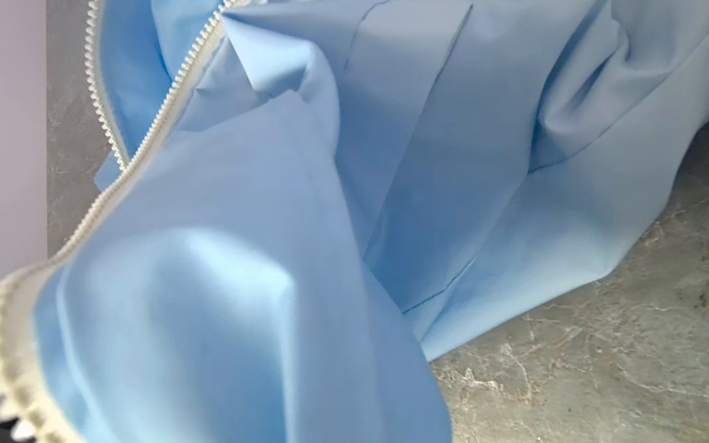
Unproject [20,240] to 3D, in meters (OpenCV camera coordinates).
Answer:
(-0.482, 0.028, 0.670)

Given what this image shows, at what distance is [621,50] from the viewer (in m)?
0.171

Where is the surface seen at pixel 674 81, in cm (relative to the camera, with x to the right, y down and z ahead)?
(11.2, -4.5, 16.7)

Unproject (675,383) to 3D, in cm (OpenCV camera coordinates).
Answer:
(13.2, 6.3, 18.8)

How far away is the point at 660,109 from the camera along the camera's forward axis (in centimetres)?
16.7

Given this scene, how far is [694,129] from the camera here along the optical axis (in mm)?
174

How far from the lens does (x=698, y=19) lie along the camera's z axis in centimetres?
16.8

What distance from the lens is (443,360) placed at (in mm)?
254

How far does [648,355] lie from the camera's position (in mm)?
194

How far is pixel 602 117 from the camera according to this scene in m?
0.166

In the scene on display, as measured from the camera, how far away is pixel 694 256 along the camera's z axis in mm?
187

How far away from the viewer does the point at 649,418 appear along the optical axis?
192mm
